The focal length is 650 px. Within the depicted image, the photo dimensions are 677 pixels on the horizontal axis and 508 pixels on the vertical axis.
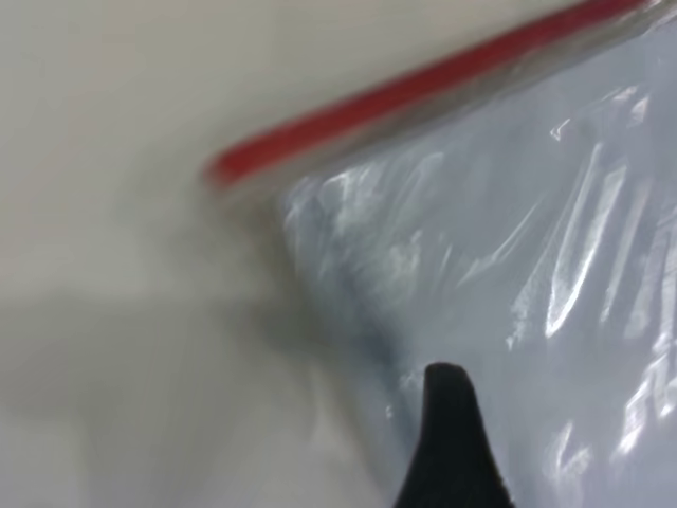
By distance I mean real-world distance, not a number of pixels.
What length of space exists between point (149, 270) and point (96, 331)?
0.022 m

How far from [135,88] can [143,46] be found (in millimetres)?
14

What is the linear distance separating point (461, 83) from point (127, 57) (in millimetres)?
110

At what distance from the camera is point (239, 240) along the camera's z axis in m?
0.197

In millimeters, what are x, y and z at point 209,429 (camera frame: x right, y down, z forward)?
(-39, 48, 186)

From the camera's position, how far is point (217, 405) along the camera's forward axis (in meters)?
0.188

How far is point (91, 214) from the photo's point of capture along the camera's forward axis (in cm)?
18.5

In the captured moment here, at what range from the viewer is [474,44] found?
23.0 centimetres

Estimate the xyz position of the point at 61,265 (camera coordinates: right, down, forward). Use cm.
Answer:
(-7.8, 0.1, 18.1)

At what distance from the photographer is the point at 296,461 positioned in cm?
19.1

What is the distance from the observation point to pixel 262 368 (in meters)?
0.193

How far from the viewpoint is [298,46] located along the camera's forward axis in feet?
0.695

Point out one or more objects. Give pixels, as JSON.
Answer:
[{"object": "bag", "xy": [508, 265]}, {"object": "red zipper", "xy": [423, 85]}]

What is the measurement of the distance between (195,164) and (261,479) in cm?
9.5

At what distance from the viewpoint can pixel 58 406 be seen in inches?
6.94
